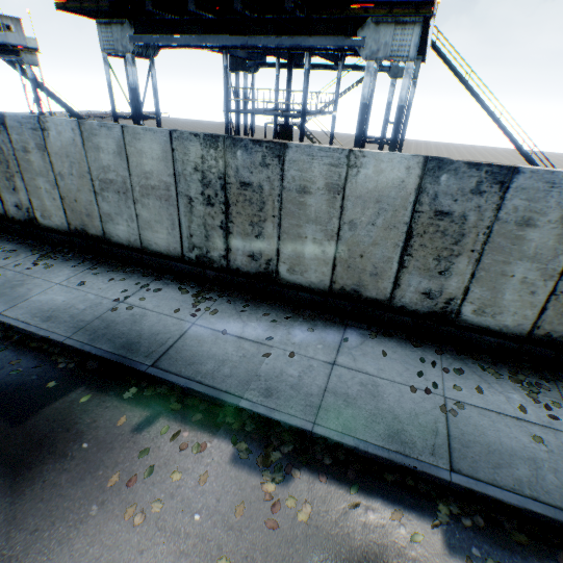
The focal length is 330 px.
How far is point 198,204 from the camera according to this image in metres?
7.30

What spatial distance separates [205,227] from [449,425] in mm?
5968

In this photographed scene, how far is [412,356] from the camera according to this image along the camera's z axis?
251 inches

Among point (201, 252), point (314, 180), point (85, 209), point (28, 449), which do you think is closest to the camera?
point (28, 449)

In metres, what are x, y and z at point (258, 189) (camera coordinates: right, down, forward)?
(-0.46, -1.83, 6.66)

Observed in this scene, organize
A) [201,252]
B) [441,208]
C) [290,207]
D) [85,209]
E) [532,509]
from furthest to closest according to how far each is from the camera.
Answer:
[85,209] > [201,252] > [290,207] > [441,208] > [532,509]

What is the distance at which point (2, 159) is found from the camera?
878 cm

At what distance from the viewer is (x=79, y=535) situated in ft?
12.1

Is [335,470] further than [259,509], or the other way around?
[335,470]

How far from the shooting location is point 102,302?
24.0 feet

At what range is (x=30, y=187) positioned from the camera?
889 centimetres

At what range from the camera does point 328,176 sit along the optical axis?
6076 millimetres

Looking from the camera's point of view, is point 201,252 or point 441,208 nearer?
point 441,208

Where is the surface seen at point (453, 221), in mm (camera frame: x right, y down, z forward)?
(2912, -1025, 5699)

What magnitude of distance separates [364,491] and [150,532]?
8.66 ft

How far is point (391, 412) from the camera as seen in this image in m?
5.20

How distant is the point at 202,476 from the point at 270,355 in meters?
2.28

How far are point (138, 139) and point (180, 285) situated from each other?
3.34m

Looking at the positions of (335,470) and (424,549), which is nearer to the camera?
(424,549)

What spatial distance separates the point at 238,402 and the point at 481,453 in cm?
354

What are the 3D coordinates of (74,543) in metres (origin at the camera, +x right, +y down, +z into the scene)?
(-2.29, 2.90, 3.63)

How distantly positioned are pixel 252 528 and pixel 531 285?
570 cm

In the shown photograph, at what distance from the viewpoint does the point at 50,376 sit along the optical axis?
5.66 meters
